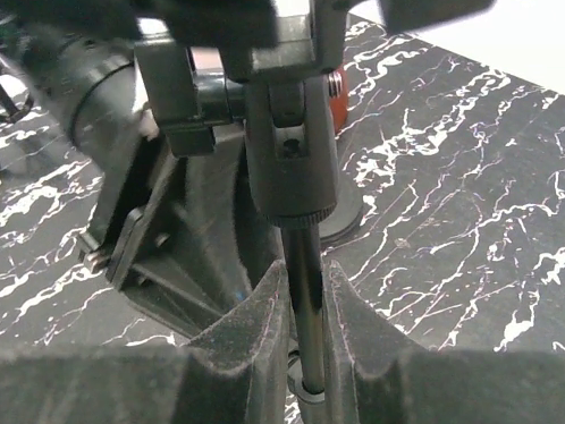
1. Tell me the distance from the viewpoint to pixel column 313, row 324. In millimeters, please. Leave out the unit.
134
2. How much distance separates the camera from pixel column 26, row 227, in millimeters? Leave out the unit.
504
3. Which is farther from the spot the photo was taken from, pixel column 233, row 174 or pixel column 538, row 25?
pixel column 538, row 25
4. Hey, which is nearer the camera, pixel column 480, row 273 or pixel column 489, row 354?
pixel column 489, row 354
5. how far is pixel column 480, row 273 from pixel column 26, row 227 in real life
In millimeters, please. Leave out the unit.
477
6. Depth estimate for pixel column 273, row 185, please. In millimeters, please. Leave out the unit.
104
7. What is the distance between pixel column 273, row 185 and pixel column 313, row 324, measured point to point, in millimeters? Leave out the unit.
52
